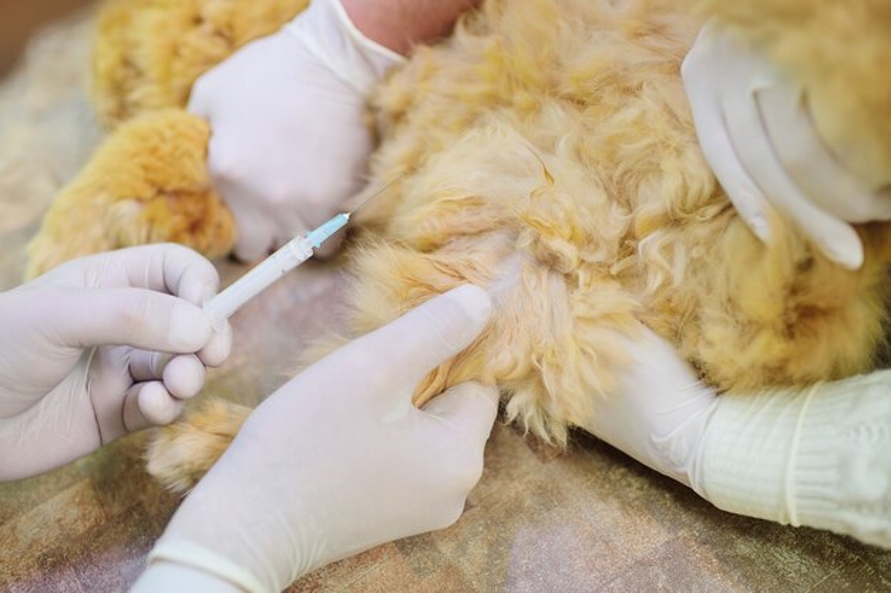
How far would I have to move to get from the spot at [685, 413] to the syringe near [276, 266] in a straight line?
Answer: 158 mm
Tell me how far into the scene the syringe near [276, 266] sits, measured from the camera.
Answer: 460 mm
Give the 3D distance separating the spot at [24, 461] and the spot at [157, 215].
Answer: 119 mm
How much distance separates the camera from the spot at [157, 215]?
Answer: 517 mm
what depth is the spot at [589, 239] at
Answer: 429 mm
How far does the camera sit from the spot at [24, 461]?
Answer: 452 mm
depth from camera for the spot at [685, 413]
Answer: 424 mm
